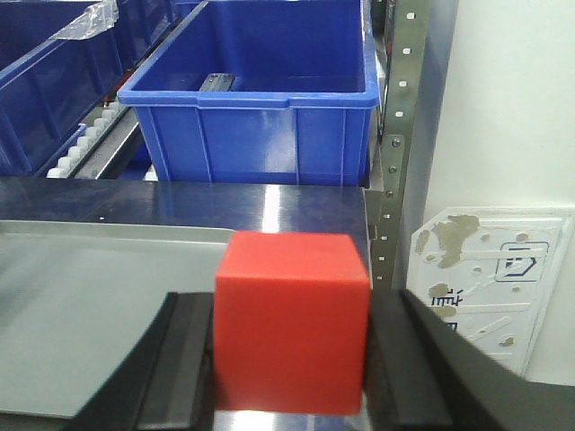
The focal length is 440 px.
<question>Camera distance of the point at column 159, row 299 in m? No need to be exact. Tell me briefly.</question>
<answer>Around 0.45 meters.</answer>
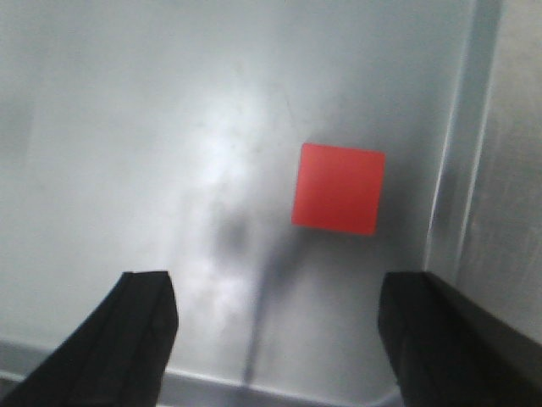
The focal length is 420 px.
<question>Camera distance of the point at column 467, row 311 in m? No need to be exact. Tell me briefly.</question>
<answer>Around 0.09 meters.</answer>
